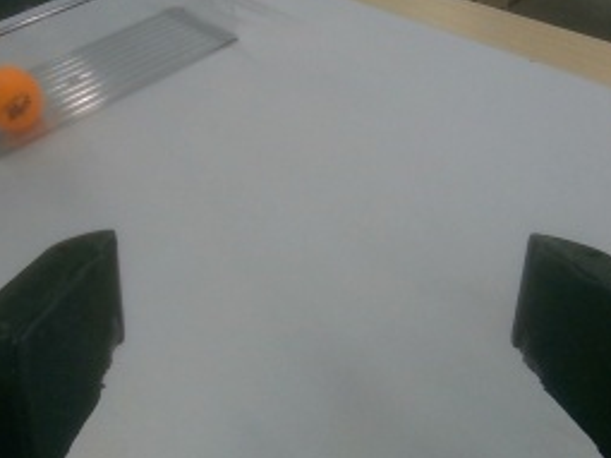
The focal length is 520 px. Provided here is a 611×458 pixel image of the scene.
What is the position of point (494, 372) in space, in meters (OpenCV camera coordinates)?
(0.077, 0.059, 0.218)

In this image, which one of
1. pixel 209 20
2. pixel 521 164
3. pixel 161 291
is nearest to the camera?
pixel 161 291

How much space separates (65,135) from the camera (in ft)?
1.098

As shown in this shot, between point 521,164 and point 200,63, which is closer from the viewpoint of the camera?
point 521,164

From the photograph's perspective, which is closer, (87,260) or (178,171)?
(87,260)

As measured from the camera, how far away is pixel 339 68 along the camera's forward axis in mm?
378

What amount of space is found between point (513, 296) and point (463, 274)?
0.023 metres

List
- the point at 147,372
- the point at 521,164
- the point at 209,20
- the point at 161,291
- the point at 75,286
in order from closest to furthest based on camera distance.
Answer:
the point at 75,286 → the point at 147,372 → the point at 161,291 → the point at 521,164 → the point at 209,20

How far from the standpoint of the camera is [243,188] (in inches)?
11.65

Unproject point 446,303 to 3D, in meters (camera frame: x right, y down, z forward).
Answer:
(0.063, 0.034, 0.241)

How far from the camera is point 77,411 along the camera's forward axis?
75mm

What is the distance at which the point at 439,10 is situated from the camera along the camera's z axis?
473mm

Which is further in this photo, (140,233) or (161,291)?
(140,233)

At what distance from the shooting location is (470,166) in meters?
0.303

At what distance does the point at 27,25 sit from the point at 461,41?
0.980 ft

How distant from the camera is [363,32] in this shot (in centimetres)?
41.2

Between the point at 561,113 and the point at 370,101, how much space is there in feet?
0.387

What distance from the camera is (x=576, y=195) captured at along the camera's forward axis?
286 mm

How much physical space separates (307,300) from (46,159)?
0.197 meters

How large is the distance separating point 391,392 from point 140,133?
0.228 m

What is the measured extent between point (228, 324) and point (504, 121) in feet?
0.702

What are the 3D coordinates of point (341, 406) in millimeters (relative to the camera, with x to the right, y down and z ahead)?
(14, 71, 209)

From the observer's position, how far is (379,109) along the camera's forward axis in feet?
1.127
